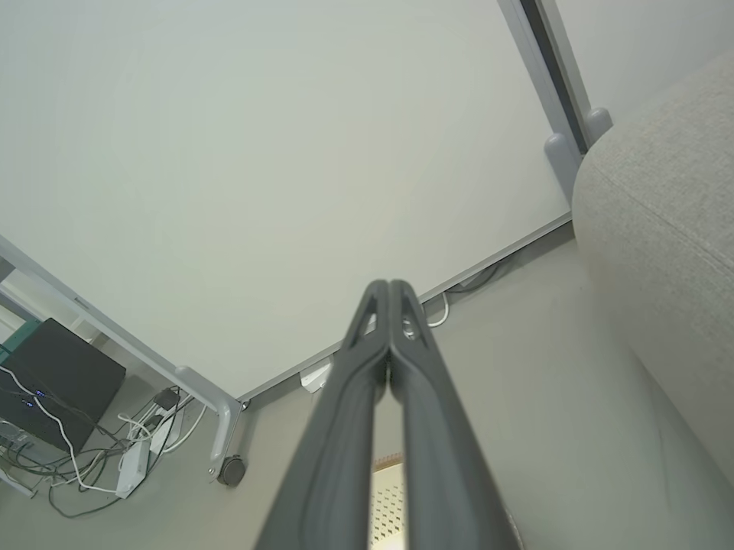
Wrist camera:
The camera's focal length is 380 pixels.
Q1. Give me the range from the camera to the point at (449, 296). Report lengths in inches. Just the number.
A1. 34.7

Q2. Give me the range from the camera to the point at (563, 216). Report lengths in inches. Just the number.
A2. 28.3

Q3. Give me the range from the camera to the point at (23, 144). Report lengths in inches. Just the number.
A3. 25.3

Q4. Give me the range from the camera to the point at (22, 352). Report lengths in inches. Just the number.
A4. 68.2

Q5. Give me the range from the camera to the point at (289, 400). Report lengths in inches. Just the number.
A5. 39.0

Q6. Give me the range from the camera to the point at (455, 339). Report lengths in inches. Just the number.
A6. 30.6

